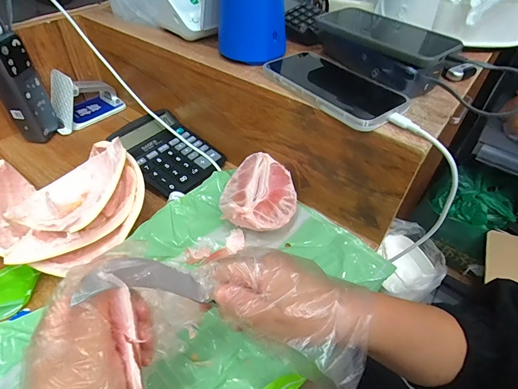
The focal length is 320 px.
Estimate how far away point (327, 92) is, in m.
0.364
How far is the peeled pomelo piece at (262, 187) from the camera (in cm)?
41.3
